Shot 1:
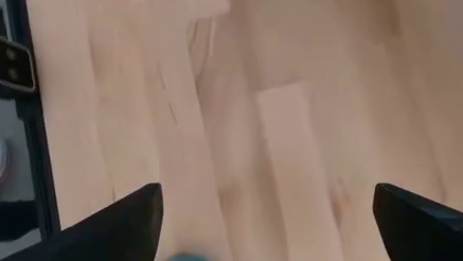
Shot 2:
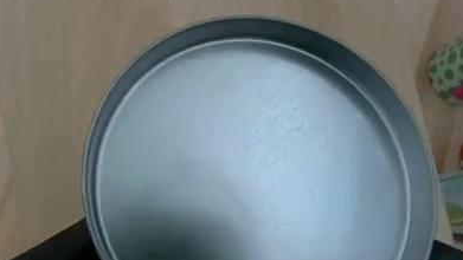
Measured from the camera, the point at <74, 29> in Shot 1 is 333 mm away.
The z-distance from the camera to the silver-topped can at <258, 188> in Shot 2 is 80 mm.
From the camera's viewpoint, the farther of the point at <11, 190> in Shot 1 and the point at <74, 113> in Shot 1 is the point at <11, 190> in Shot 1.
